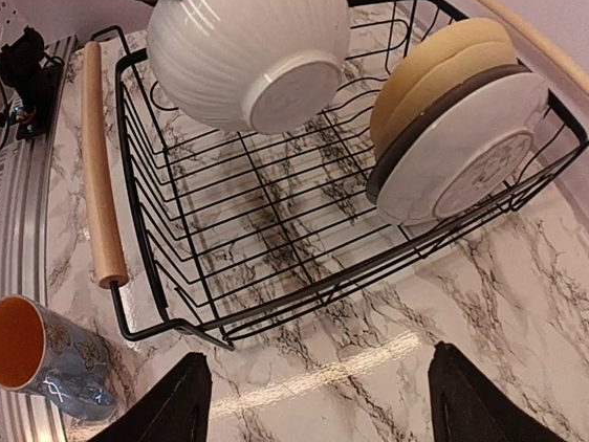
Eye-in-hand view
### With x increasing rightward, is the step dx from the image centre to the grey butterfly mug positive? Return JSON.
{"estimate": "no"}

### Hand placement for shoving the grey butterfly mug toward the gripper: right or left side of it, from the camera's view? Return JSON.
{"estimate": "left"}

